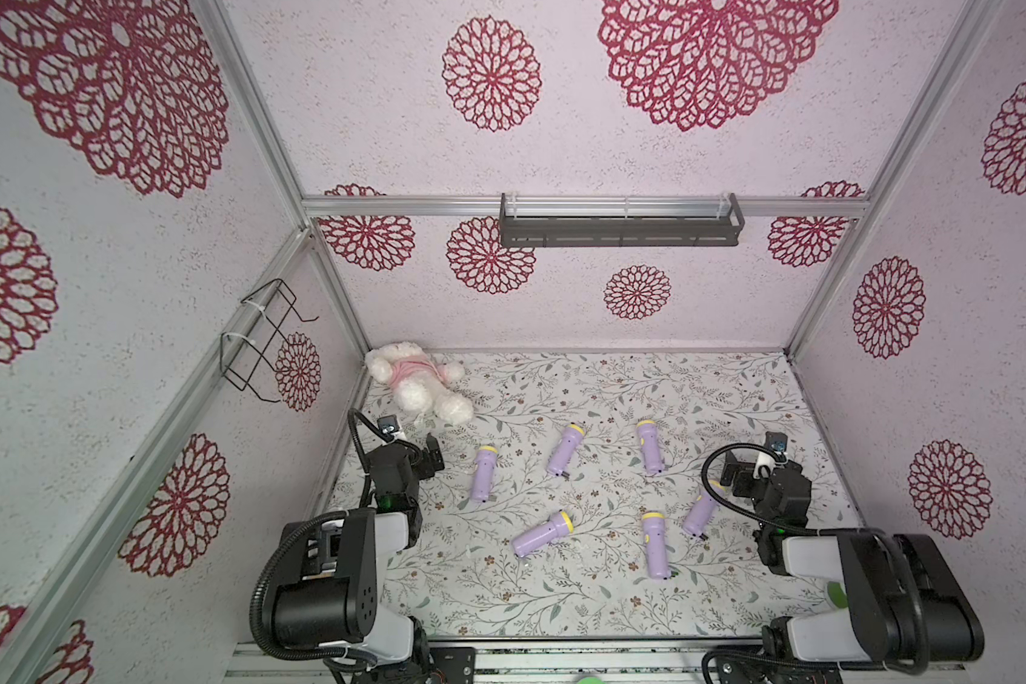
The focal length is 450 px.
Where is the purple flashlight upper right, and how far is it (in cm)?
(647, 430), 104.5 cm
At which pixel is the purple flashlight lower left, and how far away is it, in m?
(563, 524), 0.886 m
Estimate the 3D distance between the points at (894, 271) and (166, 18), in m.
1.297
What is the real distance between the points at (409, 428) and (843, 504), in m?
0.972
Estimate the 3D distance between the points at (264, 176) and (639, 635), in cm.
110.0
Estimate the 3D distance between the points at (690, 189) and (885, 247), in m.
0.426
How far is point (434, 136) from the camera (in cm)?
85.4
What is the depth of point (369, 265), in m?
1.073
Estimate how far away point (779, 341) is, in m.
1.271
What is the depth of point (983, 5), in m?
0.692
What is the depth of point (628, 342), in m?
1.265
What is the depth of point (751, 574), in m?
0.859
